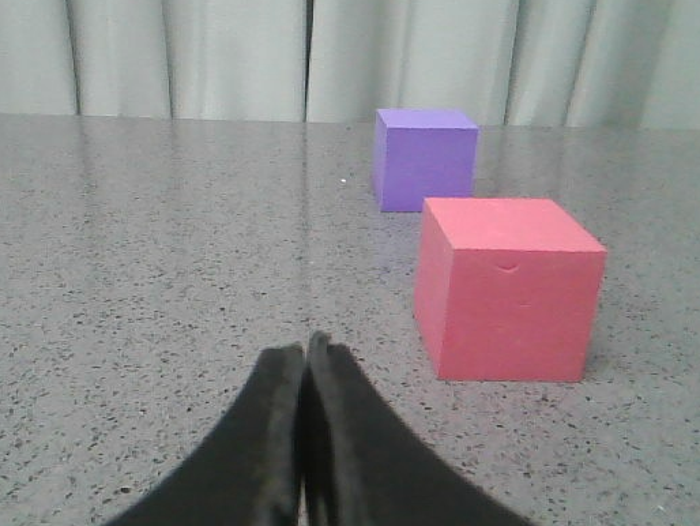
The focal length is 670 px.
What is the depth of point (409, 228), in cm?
43.7
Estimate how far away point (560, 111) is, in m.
0.713
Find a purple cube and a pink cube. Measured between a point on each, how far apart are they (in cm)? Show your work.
Purple cube: at (425, 146), depth ≈ 44.7 cm
Pink cube: at (510, 269), depth ≈ 26.0 cm
Gap in the image plane ≈ 7.3 cm
Depth gap = 44.7 − 26.0 = 18.7 cm
Distance = √(gap in the image plane² + depth gap²) = √(7.3² + 18.7²) = 20.1 cm
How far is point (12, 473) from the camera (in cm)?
22.5
